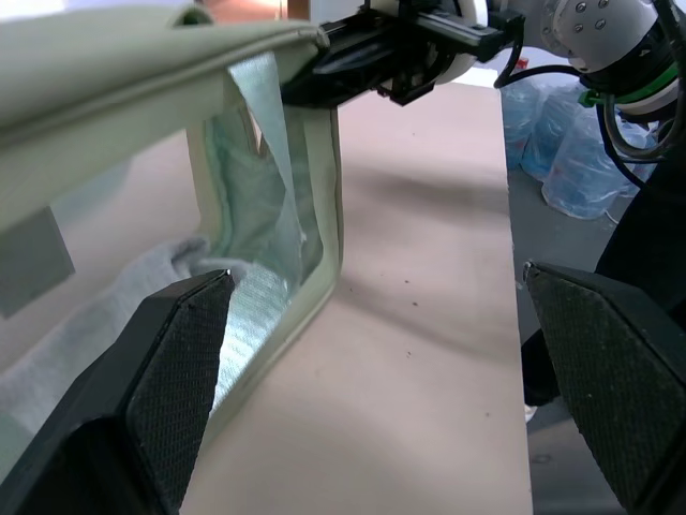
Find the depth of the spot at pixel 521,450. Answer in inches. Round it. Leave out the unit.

8

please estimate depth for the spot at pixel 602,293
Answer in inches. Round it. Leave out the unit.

3

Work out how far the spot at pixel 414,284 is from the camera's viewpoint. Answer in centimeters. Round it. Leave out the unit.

27

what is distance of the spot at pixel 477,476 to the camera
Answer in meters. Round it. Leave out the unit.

0.18

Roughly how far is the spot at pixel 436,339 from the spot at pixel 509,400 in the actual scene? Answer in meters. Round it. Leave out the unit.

0.05

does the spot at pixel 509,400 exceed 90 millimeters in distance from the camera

Yes.

